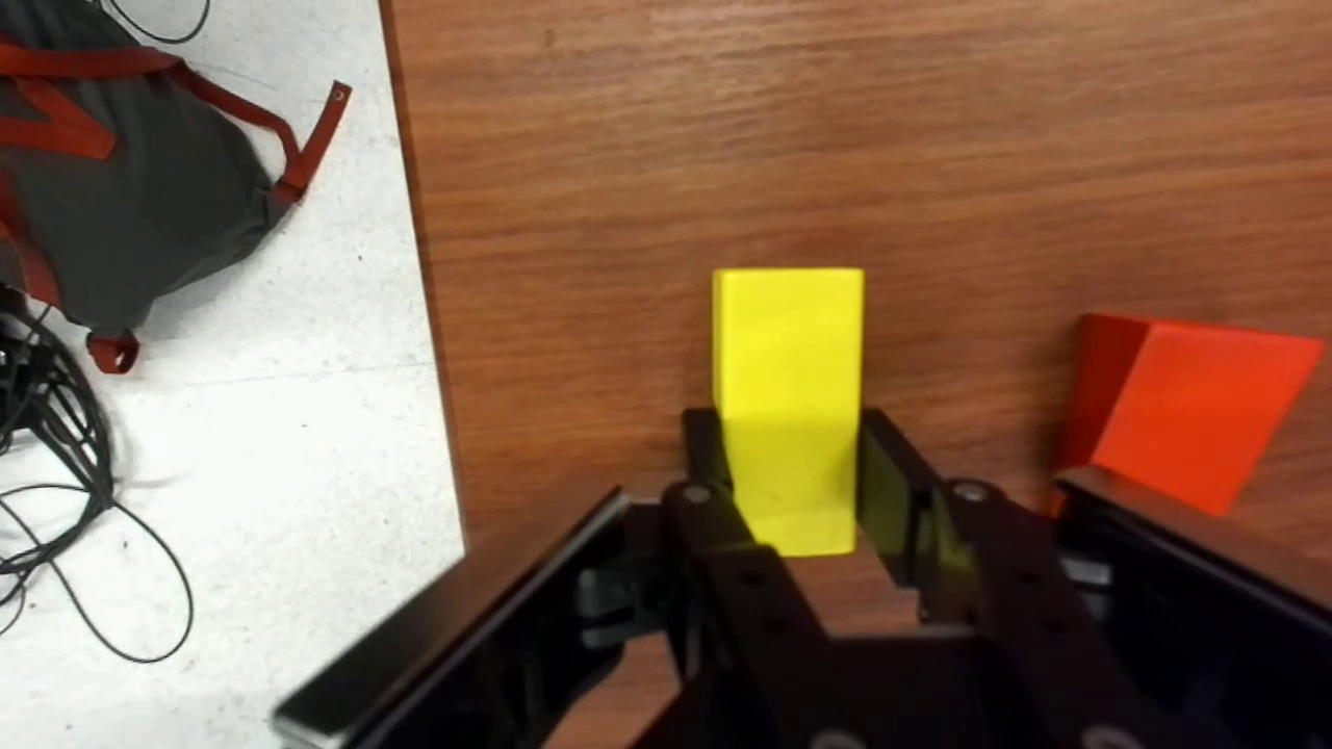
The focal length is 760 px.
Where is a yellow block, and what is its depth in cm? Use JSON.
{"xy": [790, 381], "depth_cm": 15.9}
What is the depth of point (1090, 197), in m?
0.156
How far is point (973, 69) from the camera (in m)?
0.154
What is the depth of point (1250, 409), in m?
0.138
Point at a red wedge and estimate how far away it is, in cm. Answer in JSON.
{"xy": [1196, 407], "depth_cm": 14.0}
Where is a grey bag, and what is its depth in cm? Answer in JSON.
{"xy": [168, 187], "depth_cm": 80.0}
